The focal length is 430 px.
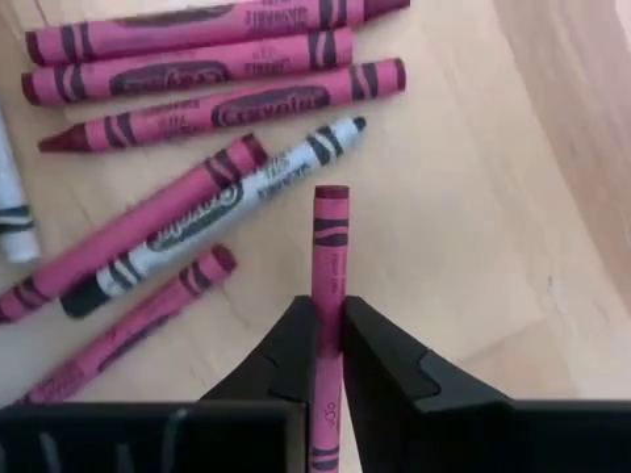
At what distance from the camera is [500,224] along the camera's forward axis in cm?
11.6

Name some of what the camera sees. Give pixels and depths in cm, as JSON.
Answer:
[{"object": "pink crayon", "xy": [327, 264], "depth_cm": 9.9}]

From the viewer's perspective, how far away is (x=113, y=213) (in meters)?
0.109

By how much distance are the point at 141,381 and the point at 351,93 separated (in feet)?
0.313

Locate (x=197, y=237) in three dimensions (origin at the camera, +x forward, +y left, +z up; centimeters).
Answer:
(10.5, 3.0, 0.0)

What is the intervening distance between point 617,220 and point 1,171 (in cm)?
16.0

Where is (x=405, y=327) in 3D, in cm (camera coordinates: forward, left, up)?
(11.9, -2.5, -2.5)

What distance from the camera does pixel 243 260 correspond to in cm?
11.3

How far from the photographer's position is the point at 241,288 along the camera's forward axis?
0.373 feet

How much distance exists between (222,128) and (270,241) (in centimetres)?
3.1

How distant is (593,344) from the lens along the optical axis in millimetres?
124

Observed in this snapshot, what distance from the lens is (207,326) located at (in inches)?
4.52

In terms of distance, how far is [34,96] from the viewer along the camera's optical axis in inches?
3.85

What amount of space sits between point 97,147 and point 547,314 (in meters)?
0.128

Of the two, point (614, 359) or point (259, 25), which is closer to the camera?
point (259, 25)

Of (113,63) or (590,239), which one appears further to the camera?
(590,239)

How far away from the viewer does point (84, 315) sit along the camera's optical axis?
10.8 cm
